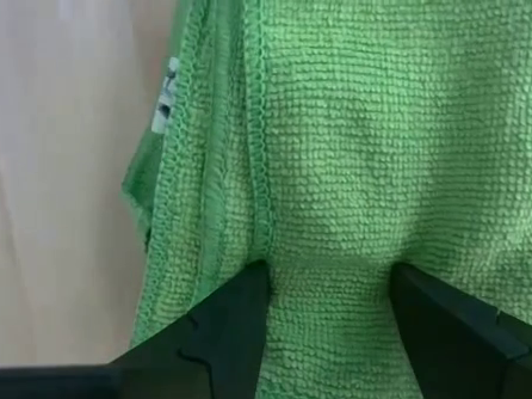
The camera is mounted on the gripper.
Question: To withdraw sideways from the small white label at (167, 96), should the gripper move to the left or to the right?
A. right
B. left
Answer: A. right

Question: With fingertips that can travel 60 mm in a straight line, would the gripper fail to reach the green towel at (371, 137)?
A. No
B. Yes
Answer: A. No

